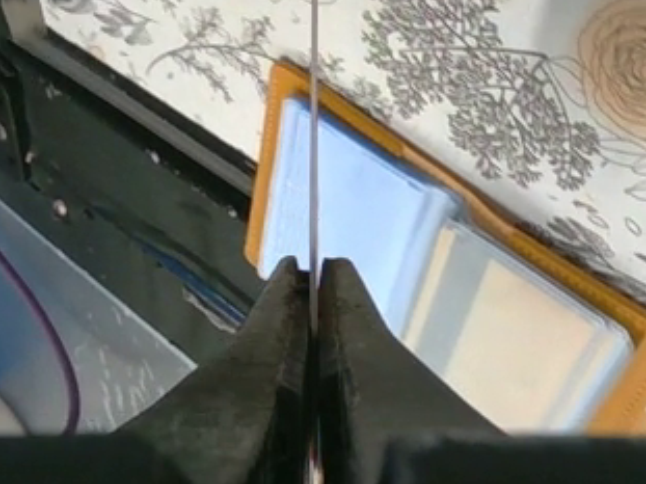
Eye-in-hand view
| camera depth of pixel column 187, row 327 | 450 millimeters |
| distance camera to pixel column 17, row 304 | 625 millimeters |
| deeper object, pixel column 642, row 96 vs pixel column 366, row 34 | pixel column 366, row 34 |
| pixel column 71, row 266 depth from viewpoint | 520 millimeters |
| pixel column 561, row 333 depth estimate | 270 millimeters |
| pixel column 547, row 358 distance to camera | 278 millimeters |
